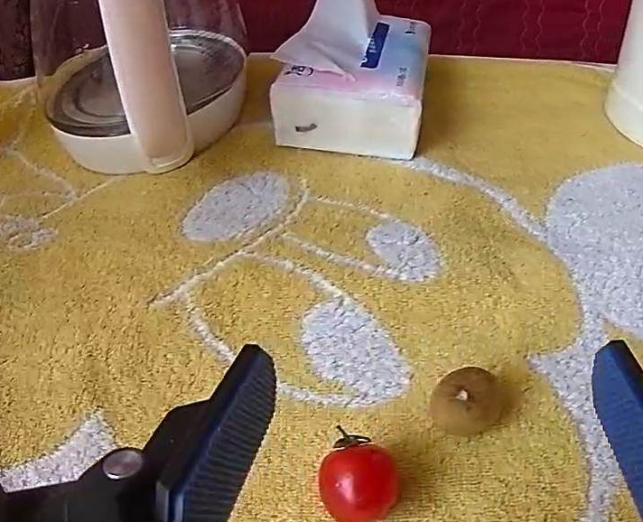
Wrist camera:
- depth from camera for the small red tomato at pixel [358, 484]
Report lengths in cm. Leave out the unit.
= 16.9
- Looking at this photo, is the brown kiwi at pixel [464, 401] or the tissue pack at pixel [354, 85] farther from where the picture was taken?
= tissue pack
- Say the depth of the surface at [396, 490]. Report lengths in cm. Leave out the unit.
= 17.4
